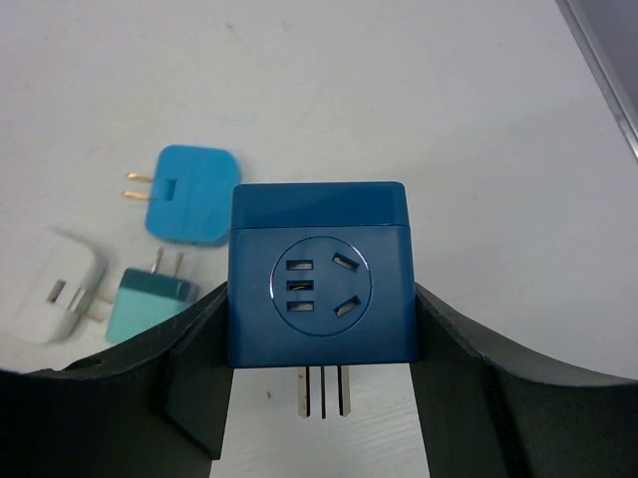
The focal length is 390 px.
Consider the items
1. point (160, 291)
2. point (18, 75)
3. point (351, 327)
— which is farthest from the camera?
point (18, 75)

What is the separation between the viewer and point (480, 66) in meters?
0.304

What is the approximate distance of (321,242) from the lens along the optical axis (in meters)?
0.119

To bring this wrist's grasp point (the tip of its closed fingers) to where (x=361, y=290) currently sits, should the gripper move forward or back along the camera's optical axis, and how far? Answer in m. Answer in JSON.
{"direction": "back", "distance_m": 0.033}

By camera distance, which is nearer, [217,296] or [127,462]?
[127,462]

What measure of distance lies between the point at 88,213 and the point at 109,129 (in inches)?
2.46

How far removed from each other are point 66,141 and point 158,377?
26.7 cm

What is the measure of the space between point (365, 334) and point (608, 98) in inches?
12.53

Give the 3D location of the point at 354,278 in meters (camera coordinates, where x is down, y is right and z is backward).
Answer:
(0.010, 0.008, -0.117)

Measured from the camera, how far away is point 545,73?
306 millimetres

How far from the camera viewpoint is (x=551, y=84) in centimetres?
30.4

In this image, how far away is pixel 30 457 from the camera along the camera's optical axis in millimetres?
48

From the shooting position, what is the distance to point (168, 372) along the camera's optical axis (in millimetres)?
80

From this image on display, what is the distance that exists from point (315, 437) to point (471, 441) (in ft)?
0.594

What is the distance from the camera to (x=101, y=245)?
0.257 meters

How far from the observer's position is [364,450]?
0.239m

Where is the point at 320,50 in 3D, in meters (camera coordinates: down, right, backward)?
(-0.150, -0.005, -0.299)

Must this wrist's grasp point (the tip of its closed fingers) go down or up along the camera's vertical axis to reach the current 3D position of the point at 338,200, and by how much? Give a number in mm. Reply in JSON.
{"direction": "up", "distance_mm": 32}

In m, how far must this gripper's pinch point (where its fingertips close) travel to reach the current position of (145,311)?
0.129

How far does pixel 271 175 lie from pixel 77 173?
134mm

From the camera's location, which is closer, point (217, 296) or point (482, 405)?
point (482, 405)

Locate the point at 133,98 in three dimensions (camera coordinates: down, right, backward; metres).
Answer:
(-0.107, -0.141, -0.282)

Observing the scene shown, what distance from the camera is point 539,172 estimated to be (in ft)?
0.940

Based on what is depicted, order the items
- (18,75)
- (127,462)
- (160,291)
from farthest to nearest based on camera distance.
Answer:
(18,75), (160,291), (127,462)

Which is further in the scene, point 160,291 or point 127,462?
point 160,291

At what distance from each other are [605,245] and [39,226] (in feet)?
1.282

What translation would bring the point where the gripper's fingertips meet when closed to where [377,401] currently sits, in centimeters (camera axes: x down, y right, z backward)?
(8.1, 3.3, -9.6)
